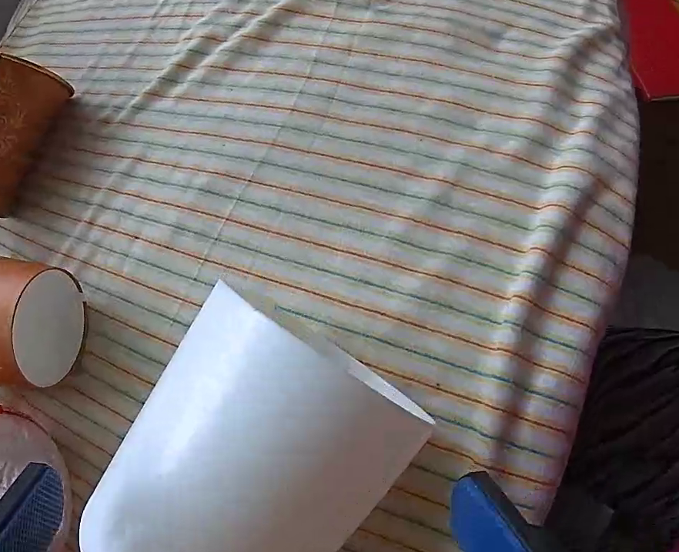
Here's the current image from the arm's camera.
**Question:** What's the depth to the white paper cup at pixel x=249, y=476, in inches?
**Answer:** 3.7

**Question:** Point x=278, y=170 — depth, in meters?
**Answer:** 0.192

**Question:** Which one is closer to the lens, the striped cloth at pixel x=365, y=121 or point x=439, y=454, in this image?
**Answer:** point x=439, y=454

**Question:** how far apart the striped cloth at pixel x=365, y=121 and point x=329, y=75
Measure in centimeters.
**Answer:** 3.1

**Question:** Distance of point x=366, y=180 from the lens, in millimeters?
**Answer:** 183

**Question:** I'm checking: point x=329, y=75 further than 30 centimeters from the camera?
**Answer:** no

